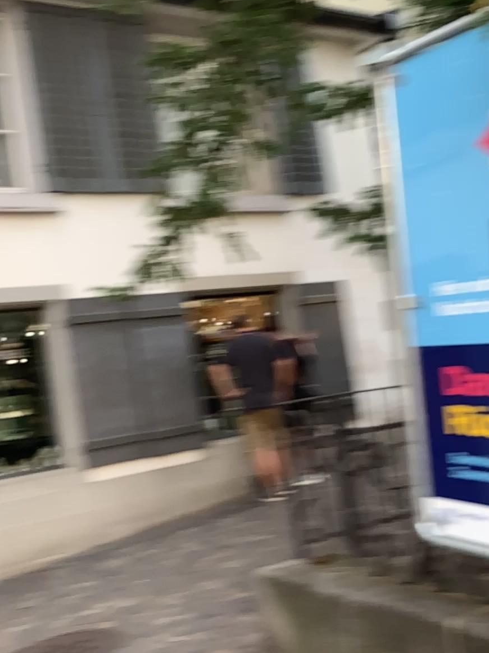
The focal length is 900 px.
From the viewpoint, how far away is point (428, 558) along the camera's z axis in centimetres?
375

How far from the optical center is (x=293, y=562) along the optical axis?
4652 mm

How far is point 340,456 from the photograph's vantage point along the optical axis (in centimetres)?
416

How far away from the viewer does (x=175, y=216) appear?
335cm

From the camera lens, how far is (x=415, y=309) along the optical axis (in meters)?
2.32

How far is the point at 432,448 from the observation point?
2323 millimetres

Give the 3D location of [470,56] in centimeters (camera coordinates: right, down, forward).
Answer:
(52, -62, 209)

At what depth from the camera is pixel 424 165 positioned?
225 cm

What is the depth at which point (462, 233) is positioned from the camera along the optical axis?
7.07 feet

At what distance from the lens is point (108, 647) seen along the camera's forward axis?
4.78 meters
